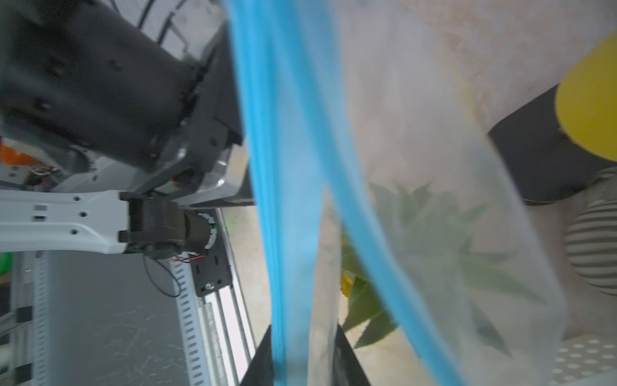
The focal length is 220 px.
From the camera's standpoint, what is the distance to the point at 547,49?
30.7 centimetres

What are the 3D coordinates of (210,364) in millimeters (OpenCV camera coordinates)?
(-157, 252, 357)

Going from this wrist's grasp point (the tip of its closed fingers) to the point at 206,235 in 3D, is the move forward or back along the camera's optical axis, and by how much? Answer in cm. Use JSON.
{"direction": "forward", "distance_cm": 28.7}

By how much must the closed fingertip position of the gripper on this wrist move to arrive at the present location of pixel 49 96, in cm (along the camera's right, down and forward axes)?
(-9.3, -8.6, -1.8)

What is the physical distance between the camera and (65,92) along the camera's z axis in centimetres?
7.8

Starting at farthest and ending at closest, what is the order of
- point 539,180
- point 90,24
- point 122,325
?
point 122,325 → point 539,180 → point 90,24

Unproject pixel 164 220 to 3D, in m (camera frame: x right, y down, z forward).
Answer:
(-0.183, 0.023, 0.282)

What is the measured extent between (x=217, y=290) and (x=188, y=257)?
0.262 ft

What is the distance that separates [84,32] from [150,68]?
0.74 inches

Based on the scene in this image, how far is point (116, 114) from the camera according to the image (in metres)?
0.09

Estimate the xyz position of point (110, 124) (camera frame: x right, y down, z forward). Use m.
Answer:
(-0.080, -0.030, 0.088)

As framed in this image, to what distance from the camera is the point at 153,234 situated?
0.27 m

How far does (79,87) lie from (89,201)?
0.728 ft

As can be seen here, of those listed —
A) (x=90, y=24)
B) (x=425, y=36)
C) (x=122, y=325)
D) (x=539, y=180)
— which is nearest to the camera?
(x=90, y=24)

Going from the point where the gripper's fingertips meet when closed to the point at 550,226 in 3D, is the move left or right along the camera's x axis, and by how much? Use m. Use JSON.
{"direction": "right", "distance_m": 0.306}

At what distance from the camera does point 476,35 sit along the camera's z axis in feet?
1.11

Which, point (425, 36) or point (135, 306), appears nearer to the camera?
point (425, 36)

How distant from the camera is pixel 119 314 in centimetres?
42.4

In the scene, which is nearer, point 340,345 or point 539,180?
point 340,345

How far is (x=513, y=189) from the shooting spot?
0.927 ft

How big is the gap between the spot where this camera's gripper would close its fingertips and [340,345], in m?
0.02

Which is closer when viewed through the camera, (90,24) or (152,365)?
(90,24)

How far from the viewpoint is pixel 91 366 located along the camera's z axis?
417mm

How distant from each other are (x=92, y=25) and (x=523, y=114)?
0.43 metres

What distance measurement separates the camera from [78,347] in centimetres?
43.4
